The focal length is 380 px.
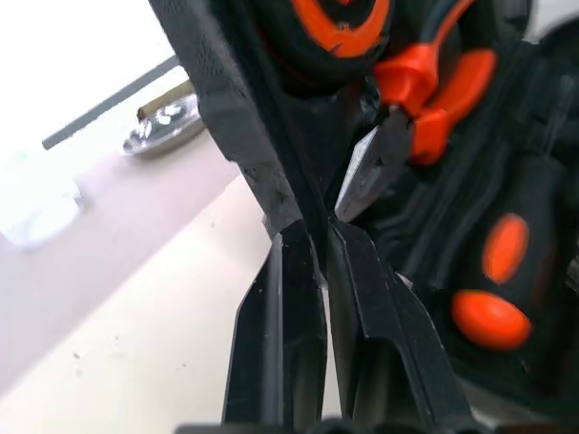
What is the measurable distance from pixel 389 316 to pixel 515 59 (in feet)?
0.617

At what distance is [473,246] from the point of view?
135 millimetres

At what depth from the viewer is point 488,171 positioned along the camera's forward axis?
15.7cm

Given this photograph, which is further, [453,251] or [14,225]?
[14,225]

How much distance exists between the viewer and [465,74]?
0.588 ft

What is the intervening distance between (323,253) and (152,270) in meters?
0.185

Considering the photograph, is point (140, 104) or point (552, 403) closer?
point (552, 403)

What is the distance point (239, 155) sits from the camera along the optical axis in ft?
0.353

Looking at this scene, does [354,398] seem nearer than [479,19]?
Yes

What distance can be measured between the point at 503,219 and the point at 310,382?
110 millimetres

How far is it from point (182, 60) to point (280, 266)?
58 mm

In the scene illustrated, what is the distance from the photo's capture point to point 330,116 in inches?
4.54

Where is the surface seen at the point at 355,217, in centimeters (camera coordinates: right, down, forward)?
(2.4, 0.0, 13.8)

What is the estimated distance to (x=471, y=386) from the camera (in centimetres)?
10.5

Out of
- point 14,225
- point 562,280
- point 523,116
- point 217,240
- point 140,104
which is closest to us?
point 562,280

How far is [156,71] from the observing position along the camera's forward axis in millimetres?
832

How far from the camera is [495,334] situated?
4.39 inches

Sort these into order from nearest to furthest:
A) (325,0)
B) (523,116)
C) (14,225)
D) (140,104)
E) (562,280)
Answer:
(325,0) → (562,280) → (523,116) → (14,225) → (140,104)

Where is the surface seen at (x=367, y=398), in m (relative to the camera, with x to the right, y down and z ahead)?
(0.013, 0.031, 0.065)

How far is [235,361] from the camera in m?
0.061

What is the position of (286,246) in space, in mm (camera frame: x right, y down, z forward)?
(-1, 6, 79)

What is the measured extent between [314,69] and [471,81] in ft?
0.366
